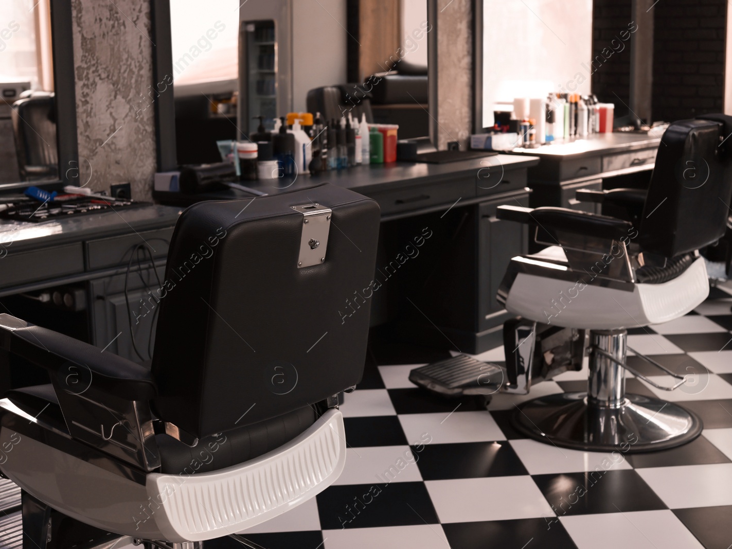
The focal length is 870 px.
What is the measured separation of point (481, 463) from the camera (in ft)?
9.28

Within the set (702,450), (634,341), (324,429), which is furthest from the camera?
(634,341)

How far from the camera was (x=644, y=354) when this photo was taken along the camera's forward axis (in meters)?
3.92

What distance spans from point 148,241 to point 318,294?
108 cm

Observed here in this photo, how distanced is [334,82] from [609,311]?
1613 millimetres

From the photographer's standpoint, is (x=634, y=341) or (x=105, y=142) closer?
(x=105, y=142)

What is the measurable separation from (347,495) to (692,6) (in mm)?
4530

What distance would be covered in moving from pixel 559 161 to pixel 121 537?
2753 mm

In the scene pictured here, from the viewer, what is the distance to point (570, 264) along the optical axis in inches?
114

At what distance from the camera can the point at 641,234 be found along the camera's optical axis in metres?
2.79

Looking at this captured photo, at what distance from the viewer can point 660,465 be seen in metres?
2.78

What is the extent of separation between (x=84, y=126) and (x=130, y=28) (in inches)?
15.1

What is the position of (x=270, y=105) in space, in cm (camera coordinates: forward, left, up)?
(347, 38, 67)

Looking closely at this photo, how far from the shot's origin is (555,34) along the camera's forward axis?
5.12 metres

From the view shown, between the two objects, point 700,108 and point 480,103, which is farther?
point 700,108

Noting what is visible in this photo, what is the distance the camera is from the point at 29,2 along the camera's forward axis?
2725 millimetres

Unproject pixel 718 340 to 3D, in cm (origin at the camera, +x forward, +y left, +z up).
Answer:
(409, -168, -32)

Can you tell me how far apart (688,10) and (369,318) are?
16.0 ft

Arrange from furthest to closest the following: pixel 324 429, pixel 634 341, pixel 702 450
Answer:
pixel 634 341
pixel 702 450
pixel 324 429

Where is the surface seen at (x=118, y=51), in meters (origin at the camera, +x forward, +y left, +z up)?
(2.97, 0.84, 0.76)

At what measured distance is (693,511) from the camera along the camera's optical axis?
247cm

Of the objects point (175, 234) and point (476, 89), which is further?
point (476, 89)

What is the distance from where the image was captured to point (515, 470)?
2.77 m
